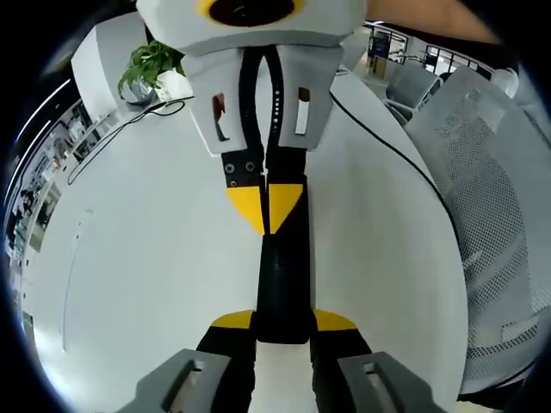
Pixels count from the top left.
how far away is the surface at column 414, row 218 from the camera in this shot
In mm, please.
Close to 165 mm.
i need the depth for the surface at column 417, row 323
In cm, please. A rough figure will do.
11 cm, roughly.
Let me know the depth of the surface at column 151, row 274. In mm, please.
About 144 mm.
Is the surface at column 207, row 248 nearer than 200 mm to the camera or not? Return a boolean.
true
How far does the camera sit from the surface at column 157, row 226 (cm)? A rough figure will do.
Looks like 17 cm.
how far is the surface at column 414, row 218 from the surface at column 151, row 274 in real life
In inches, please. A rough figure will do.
Estimated: 11 in.
